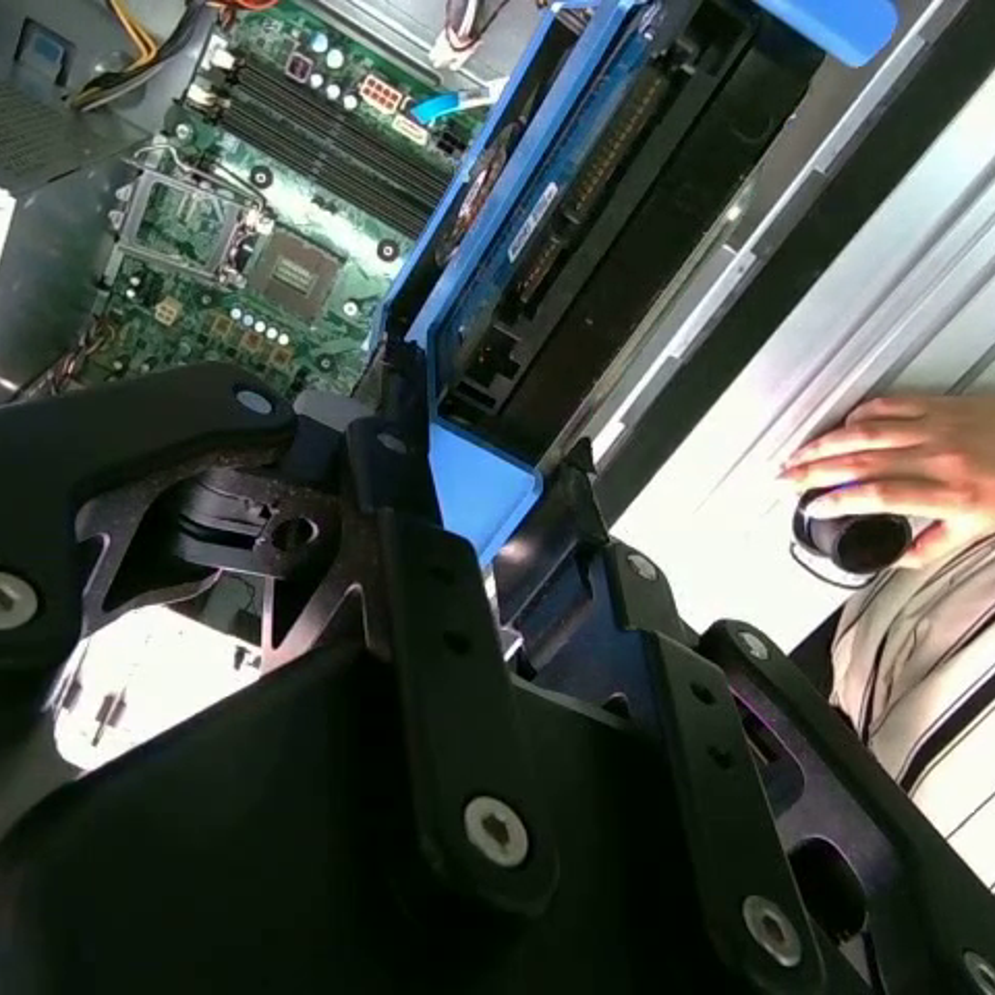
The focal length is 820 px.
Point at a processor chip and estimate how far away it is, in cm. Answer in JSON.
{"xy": [295, 274], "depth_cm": 44.7}
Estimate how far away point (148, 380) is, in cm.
10.2
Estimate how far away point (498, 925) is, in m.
0.060
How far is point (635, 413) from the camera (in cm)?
31.4
